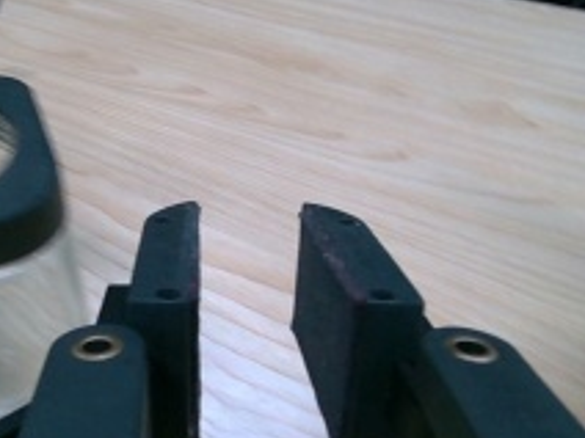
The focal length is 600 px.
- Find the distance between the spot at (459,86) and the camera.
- 35.5cm, roughly.
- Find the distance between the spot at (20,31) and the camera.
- 39.0cm, roughly.
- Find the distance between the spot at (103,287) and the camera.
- 21.9cm, roughly.
